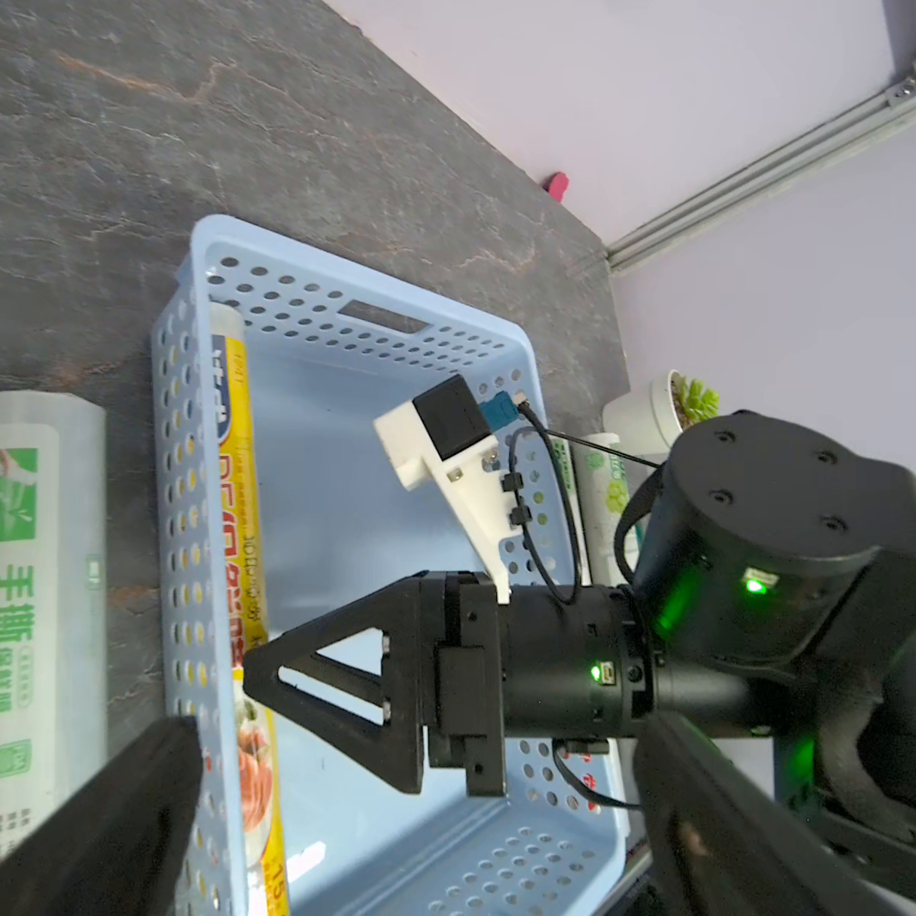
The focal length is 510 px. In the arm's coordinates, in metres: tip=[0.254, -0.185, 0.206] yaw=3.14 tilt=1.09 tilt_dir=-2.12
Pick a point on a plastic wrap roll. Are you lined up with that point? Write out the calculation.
Plastic wrap roll: at (28, 536)
Where the gripper would land if lowered vertically: (97, 705)
Error right in the picture: about -0.046 m
Error up in the picture: about 0.054 m
Picture right, in the arm's axes = (cos(yaw), sin(yaw)) = (cos(3.14), sin(3.14)) = (-1.000, 0.002)
Picture up, in the arm's axes = (-sin(yaw), cos(yaw)) = (-0.002, -1.000)
Move = error right * picture right + error up * picture up = -0.046 * (-1.000, 0.002) + 0.054 * (-0.002, -1.000) = (0.046, -0.054) m
Goal = tip + move = (0.254, -0.185) + (0.046, -0.054) = (0.300, -0.239) m
Length of the move = sqrt(0.046^2 + (-0.054)^2) = 0.071 m
Lined up (within 0.02 m)? 0.071 >= 0.02, so no
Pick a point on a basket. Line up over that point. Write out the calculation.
Basket: at (353, 338)
Where the gripper would land if lowered vertically: (97, 705)
Error right in the picture: about 0.096 m
Error up in the picture: about 0.196 m
Picture right, in the arm's axes = (cos(yaw), sin(yaw)) = (cos(3.14), sin(3.14)) = (-1.000, 0.002)
Picture up, in the arm's axes = (-sin(yaw), cos(yaw)) = (-0.002, -1.000)
Move = error right * picture right + error up * picture up = 0.096 * (-1.000, 0.002) + 0.196 * (-0.002, -1.000) = (-0.096, -0.196) m
Goal = tip + move = (0.254, -0.185) + (-0.096, -0.196) = (0.158, -0.381) m
Length of the move = sqrt((-0.096)^2 + (-0.196)^2) = 0.218 m
Lined up before moving (within 0.02 m)? 0.218 >= 0.02, so no
